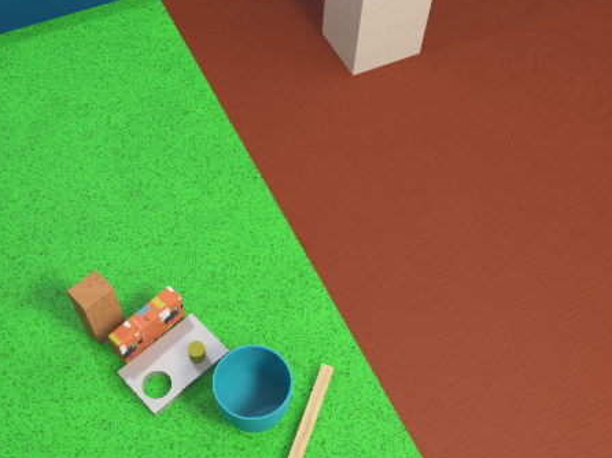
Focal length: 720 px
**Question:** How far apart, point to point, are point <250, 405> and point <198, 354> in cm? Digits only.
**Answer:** 9

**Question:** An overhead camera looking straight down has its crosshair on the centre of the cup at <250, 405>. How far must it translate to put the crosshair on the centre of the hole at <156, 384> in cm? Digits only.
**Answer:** 12

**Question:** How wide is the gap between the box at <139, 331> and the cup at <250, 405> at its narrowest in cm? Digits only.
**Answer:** 10

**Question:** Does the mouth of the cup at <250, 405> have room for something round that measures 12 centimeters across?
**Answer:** Nope.

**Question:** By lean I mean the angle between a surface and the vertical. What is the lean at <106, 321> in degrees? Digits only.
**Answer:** 0

